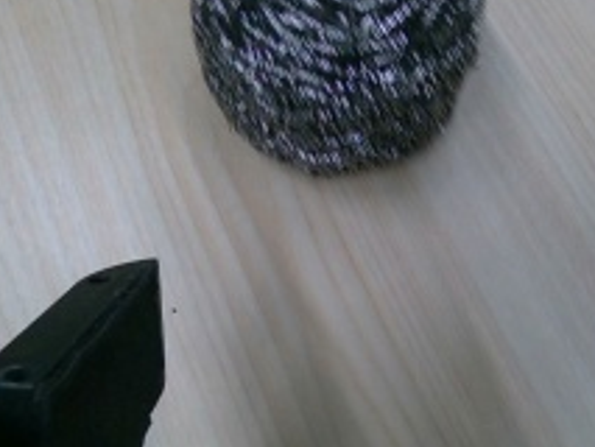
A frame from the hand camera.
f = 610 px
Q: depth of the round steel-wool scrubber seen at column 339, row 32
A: about 11.8 centimeters
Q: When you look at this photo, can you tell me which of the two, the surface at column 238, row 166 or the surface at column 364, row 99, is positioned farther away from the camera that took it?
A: the surface at column 238, row 166
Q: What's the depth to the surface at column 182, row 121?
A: about 15.5 centimeters
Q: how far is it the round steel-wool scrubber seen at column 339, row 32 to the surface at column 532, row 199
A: about 6.2 centimeters
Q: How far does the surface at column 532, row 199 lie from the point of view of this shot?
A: about 14.3 centimeters
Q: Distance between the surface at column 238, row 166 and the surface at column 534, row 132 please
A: about 7.3 centimeters
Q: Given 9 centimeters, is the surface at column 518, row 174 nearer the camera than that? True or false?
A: false
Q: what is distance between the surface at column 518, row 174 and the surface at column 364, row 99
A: about 4.7 centimeters
